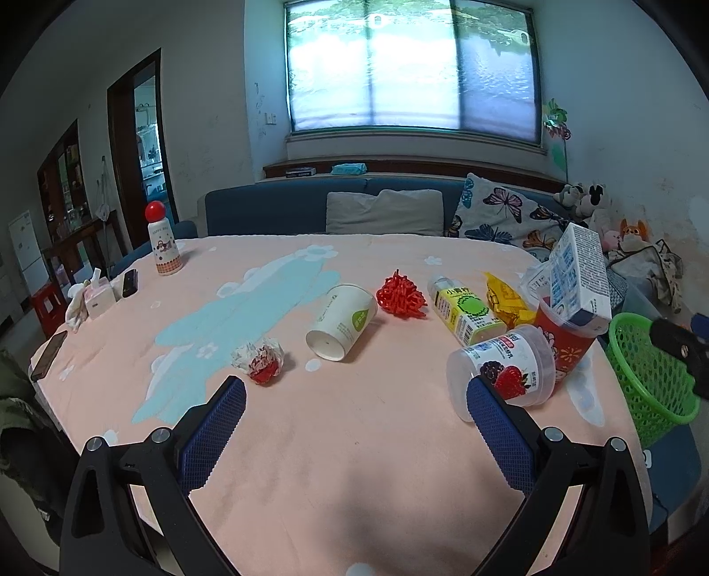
Along the viewing direction, how far away is the yellow wrapper? Use a full sentence. -> The yellow wrapper appears at a camera distance of 30.2 cm.
How far should the jaws open to grab the paper cup at column 350, row 306? Use a full sentence. -> The paper cup at column 350, row 306 has a width of 5.3 cm.
How far from the paper cup at column 350, row 306 is the yellow wrapper at column 508, row 306? Reply in plain English. -> Straight-line distance, the yellow wrapper at column 508, row 306 to the paper cup at column 350, row 306: 19.9 cm.
